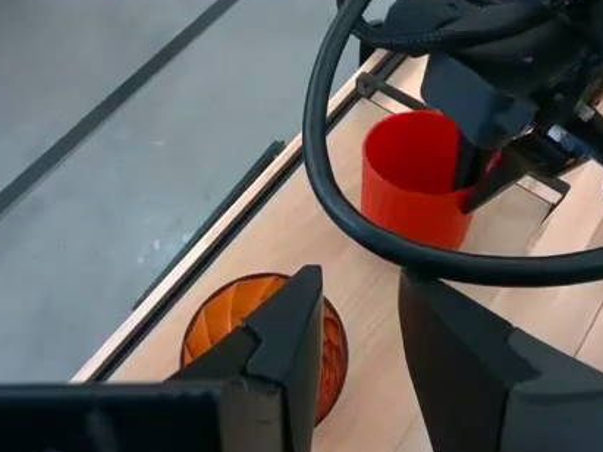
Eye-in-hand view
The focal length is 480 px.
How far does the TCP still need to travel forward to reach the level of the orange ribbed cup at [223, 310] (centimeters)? 13.6 centimeters
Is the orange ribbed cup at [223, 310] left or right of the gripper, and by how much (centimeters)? left by 6.4 centimeters
